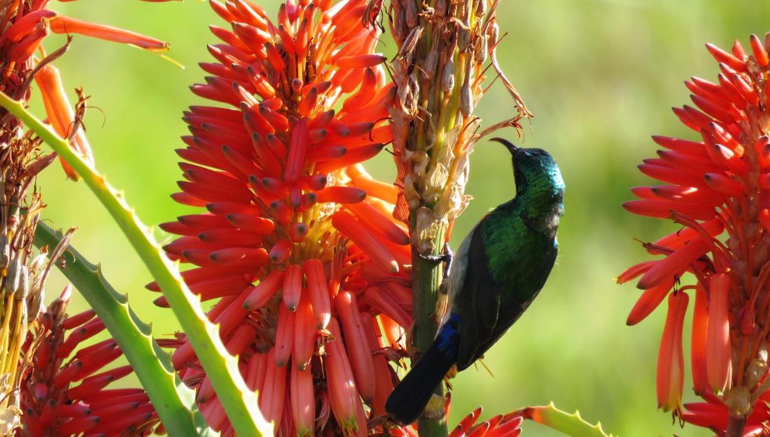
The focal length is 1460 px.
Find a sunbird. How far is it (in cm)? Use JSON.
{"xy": [491, 278], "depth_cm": 57.6}
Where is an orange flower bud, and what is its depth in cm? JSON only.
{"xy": [672, 354], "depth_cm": 46.1}
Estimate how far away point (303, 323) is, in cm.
44.7
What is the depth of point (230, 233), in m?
0.45
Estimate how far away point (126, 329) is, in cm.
40.1
